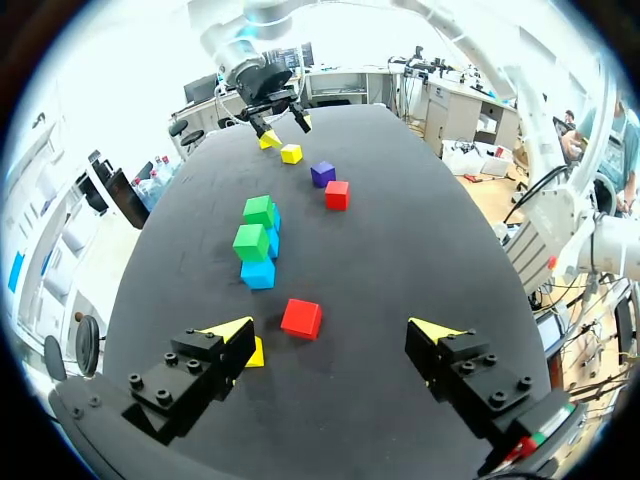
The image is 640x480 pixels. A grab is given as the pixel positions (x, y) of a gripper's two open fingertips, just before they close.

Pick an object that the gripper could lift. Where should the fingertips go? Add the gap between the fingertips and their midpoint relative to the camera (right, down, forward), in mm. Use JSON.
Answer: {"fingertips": [[230, 248], [289, 240]], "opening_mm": 78, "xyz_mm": [-86, 0, 244]}

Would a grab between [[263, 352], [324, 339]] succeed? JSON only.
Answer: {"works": false, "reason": "slips"}

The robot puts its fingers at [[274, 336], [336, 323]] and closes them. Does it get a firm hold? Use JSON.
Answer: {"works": true}

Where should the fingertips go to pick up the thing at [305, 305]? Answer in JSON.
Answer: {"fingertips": [[280, 317], [329, 328]]}

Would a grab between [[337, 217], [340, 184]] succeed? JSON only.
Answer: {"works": true}

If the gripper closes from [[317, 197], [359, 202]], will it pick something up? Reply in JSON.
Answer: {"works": true}

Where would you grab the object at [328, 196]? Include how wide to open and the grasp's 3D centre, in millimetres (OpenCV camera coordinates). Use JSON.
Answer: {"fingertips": [[321, 198], [355, 201]], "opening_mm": 52, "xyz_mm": [13, -68, 313]}

